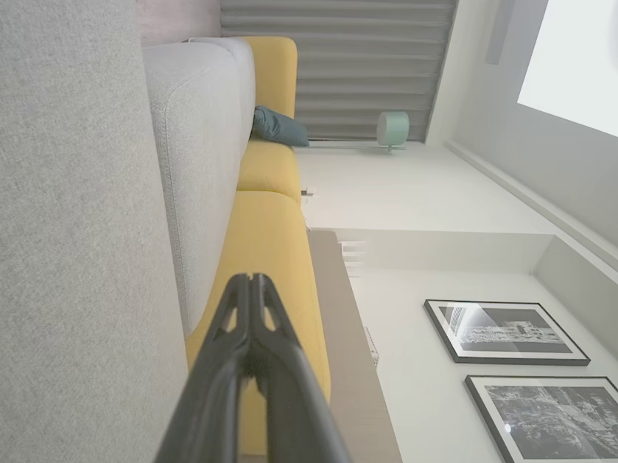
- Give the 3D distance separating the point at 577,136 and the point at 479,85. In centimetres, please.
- 132.2 cm
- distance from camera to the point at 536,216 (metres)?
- 2.523 m
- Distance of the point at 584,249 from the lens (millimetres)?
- 2189 mm
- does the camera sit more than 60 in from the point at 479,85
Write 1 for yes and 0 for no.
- 1
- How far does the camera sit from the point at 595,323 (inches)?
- 76.9 in
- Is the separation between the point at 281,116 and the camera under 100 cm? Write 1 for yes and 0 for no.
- 0
